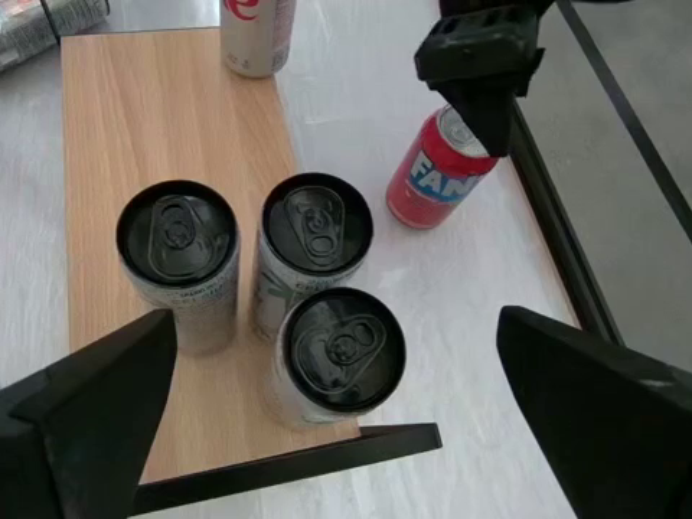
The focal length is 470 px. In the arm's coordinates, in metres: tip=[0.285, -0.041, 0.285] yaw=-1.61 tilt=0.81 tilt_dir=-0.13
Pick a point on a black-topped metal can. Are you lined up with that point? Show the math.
Black-topped metal can: at (340, 346)
Where the gripper would land if lowered vertically: (295, 404)
Gap right in the picture ≈ 0.019 m
Gap up in the picture ≈ 0.024 m
Picture right, in the arm's axes = (cos(yaw), sin(yaw)) = (cos(-1.61), sin(-1.61)) = (-0.039, -0.999)
Picture up, in the arm's axes = (-sin(yaw), cos(yaw)) = (0.999, -0.039)
Move = gap right × picture right + gap up × picture up = 0.019 × (-0.039, -0.999) + 0.024 × (0.999, -0.039) = (0.023, -0.020) m
New position = tip + move = (0.285, -0.041) + (0.023, -0.020) = (0.308, -0.061) m
Length of the move = √(0.023² + (-0.020)²) = 0.030 m
Lined up (within 0.02 m)? 0.030 ≥ 0.02, so no
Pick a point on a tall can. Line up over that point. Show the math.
Tall can: at (446, 165)
Where the gripper would land if lowered vertically: (295, 404)
Gap right in the picture ≈ 0.125 m
Gap up in the picture ≈ 0.193 m
Picture right, in the arm's axes = (cos(yaw), sin(yaw)) = (cos(-1.61), sin(-1.61)) = (-0.039, -0.999)
Picture up, in the arm's axes = (-sin(yaw), cos(yaw)) = (0.999, -0.039)
Move = gap right × picture right + gap up × picture up = 0.125 × (-0.039, -0.999) + 0.193 × (0.999, -0.039) = (0.188, -0.132) m
New position = tip + move = (0.285, -0.041) + (0.188, -0.132) = (0.473, -0.173) m
Length of the move = √(0.188² + (-0.132)²) = 0.230 m
Lined up before the move (within 0.02 m)? 0.230 ≥ 0.02, so no
